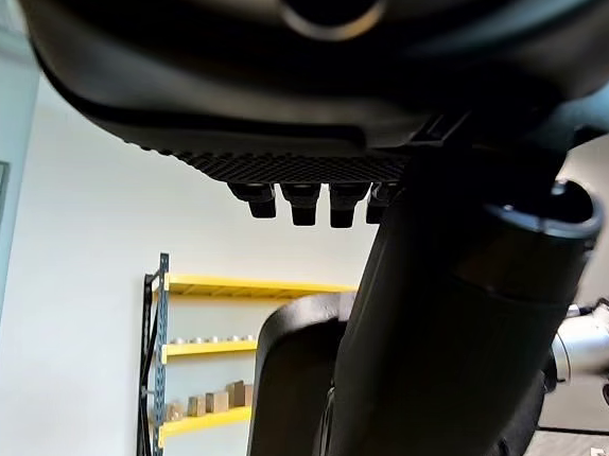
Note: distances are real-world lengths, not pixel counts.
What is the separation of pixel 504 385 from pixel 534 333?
14 mm

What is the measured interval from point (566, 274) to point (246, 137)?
0.068m

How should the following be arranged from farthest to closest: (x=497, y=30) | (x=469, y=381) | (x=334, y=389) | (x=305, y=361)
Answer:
(x=305, y=361), (x=334, y=389), (x=469, y=381), (x=497, y=30)

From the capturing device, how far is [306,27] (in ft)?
0.162

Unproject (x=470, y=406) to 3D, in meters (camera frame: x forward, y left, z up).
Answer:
(0.069, -0.038, -0.041)

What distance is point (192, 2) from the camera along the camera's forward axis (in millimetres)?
47

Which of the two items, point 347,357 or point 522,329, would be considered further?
point 347,357

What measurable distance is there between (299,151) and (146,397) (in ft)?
5.832

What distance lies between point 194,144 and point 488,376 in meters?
0.082

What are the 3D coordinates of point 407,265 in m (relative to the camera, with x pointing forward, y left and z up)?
(0.067, -0.022, -0.008)

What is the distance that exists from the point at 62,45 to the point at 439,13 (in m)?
0.058

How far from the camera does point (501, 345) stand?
0.207ft

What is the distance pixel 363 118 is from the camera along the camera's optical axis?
6.1 cm

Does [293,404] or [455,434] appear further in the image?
[293,404]

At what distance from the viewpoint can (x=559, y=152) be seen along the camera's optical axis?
0.059 meters

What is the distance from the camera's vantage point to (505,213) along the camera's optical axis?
0.058 metres

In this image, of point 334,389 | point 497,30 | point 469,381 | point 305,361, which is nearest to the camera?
point 497,30

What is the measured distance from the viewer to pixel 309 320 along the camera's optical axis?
149 millimetres

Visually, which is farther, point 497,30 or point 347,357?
point 347,357

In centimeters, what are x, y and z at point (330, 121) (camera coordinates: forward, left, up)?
(6.2, -0.5, 2.0)

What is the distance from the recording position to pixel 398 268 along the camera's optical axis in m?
0.069

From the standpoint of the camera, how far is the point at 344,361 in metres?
0.085
